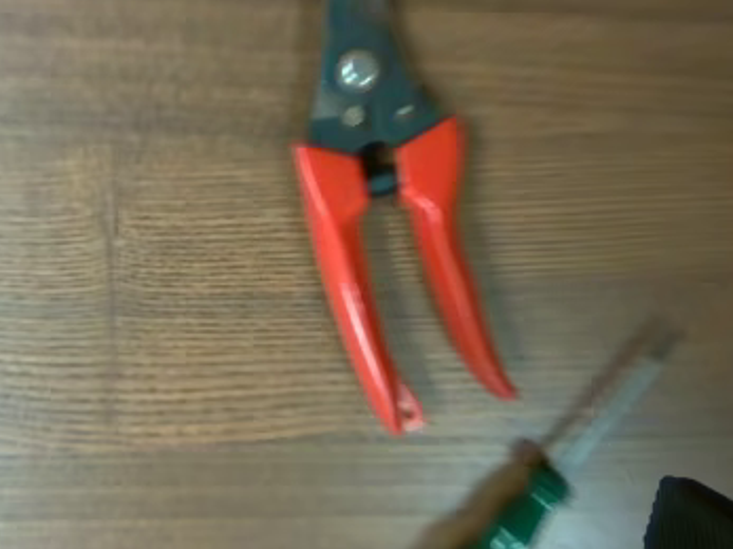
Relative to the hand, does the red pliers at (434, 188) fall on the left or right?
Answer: Right, as far as I can tell.
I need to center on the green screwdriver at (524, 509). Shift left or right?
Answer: My answer: right.
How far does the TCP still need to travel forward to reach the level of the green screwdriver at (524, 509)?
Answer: 10.6 cm along the approach axis.
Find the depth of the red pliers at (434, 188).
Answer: 20.3 cm, roughly.
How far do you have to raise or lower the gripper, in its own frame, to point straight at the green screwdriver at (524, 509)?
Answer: Looks like 10.6 cm down.
